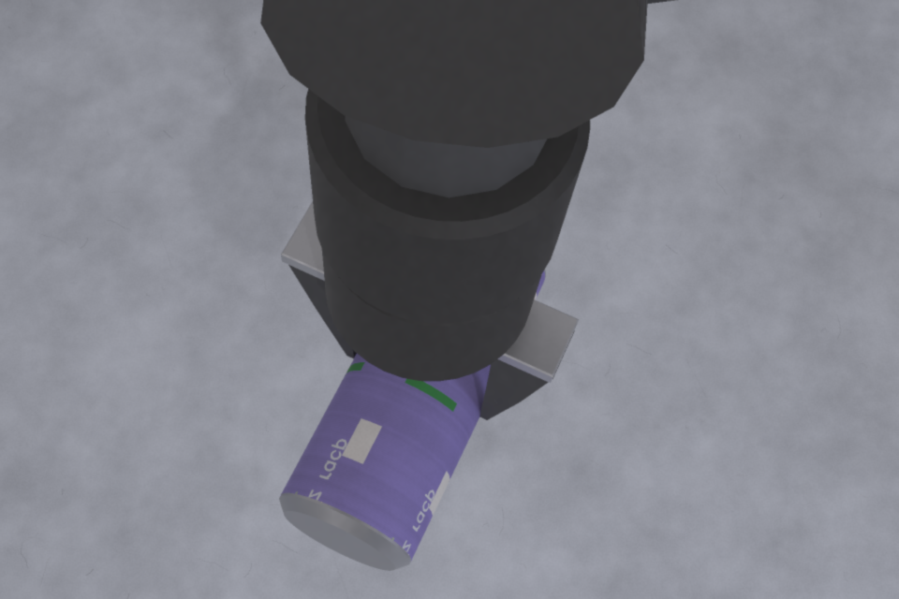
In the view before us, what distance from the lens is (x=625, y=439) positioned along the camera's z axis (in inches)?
29.77

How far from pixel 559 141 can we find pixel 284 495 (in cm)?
19.8

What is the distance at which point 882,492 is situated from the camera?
73.9 centimetres

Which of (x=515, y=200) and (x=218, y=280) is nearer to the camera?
(x=515, y=200)

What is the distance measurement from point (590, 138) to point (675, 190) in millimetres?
74

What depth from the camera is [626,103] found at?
867 mm

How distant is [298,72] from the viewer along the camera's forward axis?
0.673 ft

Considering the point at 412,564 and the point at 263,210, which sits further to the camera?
the point at 263,210

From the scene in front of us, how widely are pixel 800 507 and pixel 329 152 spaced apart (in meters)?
0.559

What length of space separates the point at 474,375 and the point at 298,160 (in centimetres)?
45.6

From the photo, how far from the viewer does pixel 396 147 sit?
0.248 meters

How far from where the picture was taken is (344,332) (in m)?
0.347

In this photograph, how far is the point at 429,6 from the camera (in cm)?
18.4

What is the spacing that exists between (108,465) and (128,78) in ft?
1.002

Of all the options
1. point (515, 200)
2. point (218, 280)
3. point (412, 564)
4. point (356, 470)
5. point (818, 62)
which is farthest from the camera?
point (818, 62)

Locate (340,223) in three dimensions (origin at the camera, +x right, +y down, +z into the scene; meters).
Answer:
(-0.026, -0.018, 0.276)

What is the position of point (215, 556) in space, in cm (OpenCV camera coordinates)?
(-14.6, 16.1, 72.7)

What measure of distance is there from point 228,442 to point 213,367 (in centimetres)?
5.5

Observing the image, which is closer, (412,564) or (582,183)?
(412,564)

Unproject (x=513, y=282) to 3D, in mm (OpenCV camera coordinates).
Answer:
(16, -4, 294)

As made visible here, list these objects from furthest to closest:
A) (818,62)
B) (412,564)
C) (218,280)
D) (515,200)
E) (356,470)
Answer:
(818,62) > (218,280) > (412,564) > (356,470) > (515,200)

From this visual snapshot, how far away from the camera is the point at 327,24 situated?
0.629 feet

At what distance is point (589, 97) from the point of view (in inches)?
7.93
